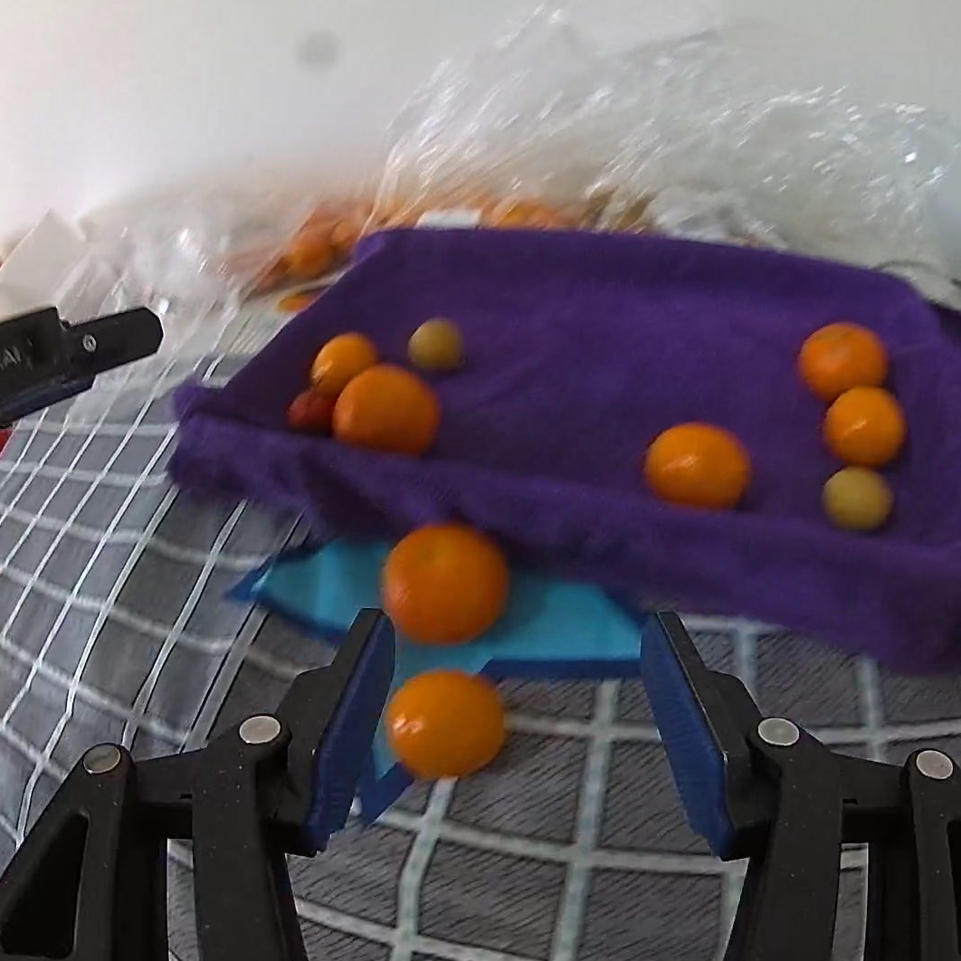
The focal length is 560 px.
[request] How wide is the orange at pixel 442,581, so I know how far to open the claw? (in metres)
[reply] 0.040 metres
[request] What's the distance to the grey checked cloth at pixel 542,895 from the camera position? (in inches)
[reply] 4.6 inches
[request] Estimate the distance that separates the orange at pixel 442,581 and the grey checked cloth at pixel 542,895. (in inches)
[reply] 3.8 inches
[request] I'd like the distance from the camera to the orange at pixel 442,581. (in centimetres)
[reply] 16.5 centimetres
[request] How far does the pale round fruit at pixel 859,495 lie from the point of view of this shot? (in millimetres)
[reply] 170 millimetres
